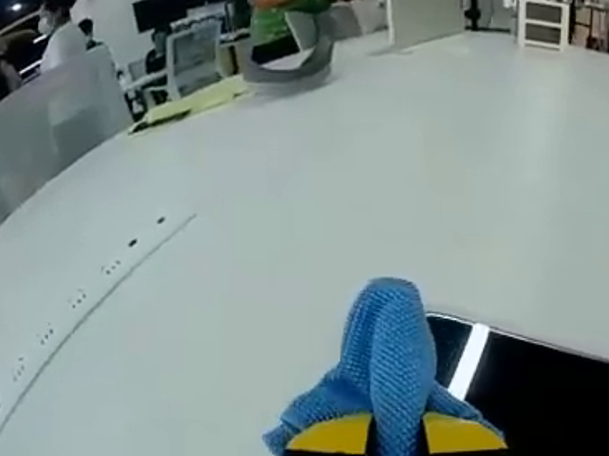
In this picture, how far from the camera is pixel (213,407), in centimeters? 14.7 cm.
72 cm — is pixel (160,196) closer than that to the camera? Yes.
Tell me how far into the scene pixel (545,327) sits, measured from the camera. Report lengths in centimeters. 13.4 cm.
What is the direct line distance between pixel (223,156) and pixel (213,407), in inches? 12.1 in.
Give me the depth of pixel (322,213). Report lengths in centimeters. 25.5 cm.
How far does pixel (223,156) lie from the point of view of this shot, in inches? 15.8 in.
